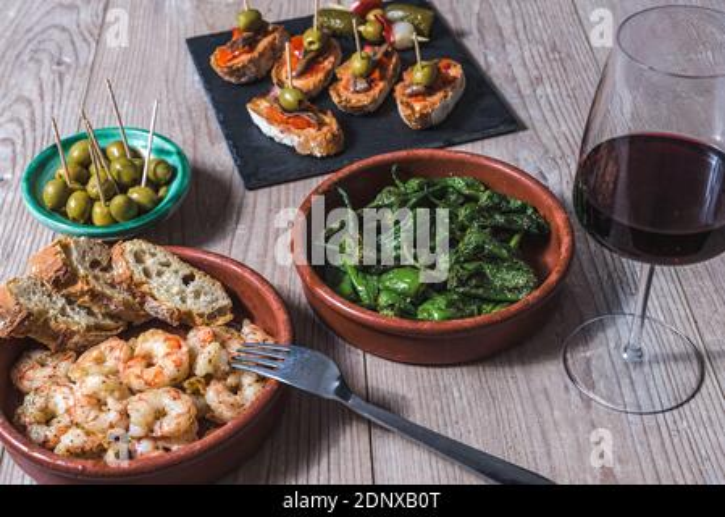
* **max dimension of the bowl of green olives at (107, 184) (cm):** 11.0
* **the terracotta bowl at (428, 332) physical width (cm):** 15.9
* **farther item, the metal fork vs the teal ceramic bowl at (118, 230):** teal ceramic bowl
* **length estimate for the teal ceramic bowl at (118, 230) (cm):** 11.2
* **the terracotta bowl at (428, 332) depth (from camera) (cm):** 82.8
